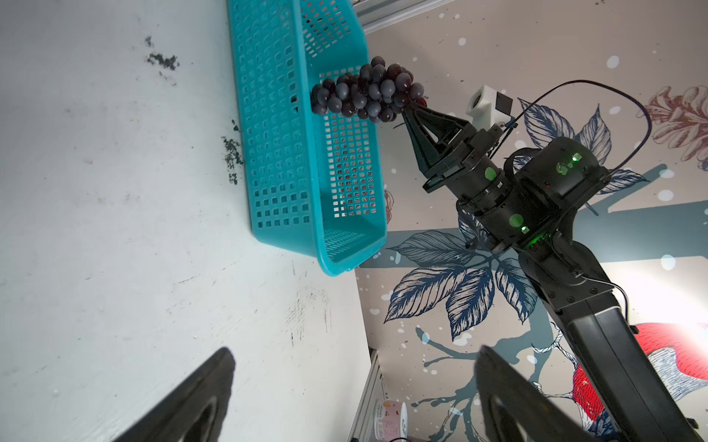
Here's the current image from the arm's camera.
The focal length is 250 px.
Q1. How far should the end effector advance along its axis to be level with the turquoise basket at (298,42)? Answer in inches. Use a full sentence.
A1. Only counting the approach direction, the turquoise basket at (298,42) is forward of the fingertip plane by 7.6 inches.

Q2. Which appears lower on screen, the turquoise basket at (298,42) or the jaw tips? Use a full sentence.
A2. The jaw tips are lower in the shot.

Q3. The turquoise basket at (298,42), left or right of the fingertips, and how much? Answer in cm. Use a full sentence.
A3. The TCP must translate sideways to align with the turquoise basket at (298,42), by 4.6 centimetres left.

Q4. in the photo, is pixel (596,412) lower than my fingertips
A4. Yes.

